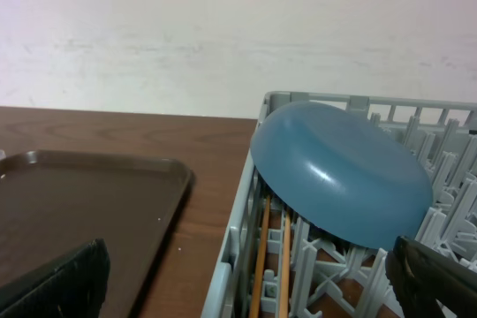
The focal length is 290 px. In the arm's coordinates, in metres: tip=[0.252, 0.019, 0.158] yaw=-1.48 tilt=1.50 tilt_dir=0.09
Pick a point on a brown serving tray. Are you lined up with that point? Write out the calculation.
Brown serving tray: pixel (50, 200)
Spot straight below the gripper: below the picture
Error right in the picture ≈ -0.258 m
Error up in the picture ≈ 0.234 m
Picture right, in the arm's axes = (cos(yaw), sin(yaw)) = (cos(-1.48), sin(-1.48)) = (0.091, -0.996)
Picture up, in the arm's axes = (-sin(yaw), cos(yaw)) = (0.996, 0.091)
Move = error right · picture right + error up · picture up = -0.258 · (0.091, -0.996) + 0.234 · (0.996, 0.091) = (0.210, 0.278) m
Goal = tip + move = (0.252, 0.019) + (0.210, 0.278) = (0.462, 0.297) m
Distance to move = √(0.210² + 0.278²) = 0.348 m
Lined up (within 0.02 m)? 0.348 ≥ 0.02, so no
